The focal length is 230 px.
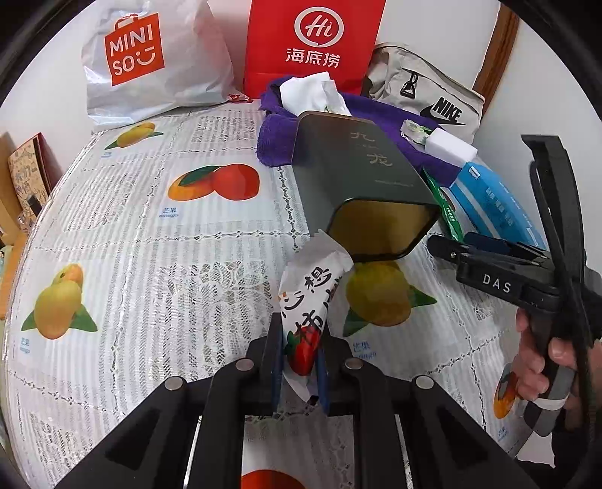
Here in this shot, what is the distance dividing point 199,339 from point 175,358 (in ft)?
0.061

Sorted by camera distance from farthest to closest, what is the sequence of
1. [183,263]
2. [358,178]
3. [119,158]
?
[119,158], [183,263], [358,178]

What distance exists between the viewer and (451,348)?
13.7 cm

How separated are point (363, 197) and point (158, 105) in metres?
0.330

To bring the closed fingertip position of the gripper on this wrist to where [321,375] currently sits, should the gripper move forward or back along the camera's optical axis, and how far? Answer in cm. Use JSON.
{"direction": "back", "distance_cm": 5.4}

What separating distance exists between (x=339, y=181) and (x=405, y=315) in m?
0.101

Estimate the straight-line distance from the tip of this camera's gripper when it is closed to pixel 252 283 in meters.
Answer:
0.037

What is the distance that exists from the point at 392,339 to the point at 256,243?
113 mm

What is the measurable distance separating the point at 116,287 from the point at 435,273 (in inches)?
9.80

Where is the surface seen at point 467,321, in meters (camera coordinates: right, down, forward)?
(0.144, 0.051, 0.152)

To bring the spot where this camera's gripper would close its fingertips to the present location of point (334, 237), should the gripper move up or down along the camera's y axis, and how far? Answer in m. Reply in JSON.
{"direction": "up", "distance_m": 0.049}

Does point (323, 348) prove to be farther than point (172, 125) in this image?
No

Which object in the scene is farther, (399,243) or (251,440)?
(399,243)

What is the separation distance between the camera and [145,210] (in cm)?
16.0

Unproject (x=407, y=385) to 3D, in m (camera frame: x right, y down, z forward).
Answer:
(0.039, 0.044, 0.066)

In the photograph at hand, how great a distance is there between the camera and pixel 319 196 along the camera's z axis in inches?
5.56

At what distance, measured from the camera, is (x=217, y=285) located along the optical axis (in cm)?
13.8

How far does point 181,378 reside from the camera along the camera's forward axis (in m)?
0.065

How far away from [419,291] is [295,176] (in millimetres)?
146

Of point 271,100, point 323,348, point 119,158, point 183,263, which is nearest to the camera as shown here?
point 323,348

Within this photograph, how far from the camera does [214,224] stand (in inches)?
6.44

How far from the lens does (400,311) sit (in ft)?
0.488

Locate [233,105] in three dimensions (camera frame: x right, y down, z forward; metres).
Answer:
(-0.103, -0.249, 0.298)

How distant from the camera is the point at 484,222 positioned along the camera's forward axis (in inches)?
8.62

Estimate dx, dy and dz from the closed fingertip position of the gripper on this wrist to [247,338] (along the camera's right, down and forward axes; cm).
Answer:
(-2.8, 0.8, -0.9)

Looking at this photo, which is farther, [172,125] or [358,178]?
[172,125]

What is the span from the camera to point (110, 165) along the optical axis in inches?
7.31
